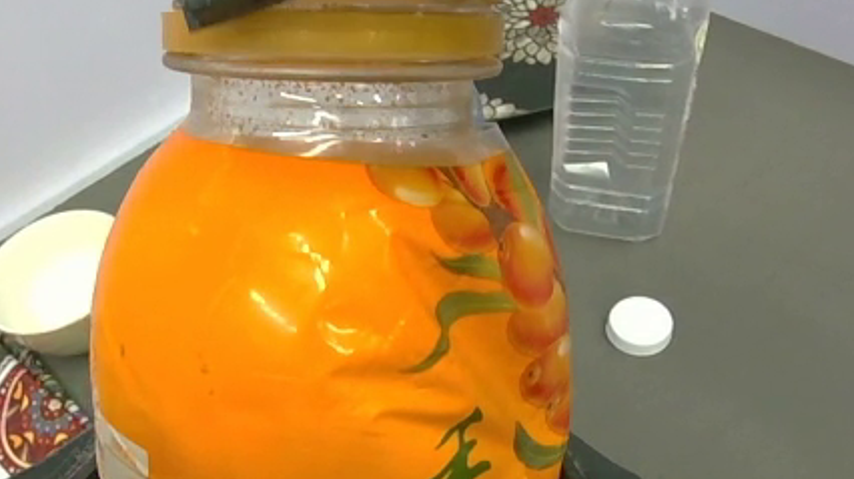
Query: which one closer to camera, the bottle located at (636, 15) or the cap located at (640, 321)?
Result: bottle
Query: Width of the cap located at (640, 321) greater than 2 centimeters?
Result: yep
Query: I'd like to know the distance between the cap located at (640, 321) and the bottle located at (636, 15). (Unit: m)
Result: 0.189
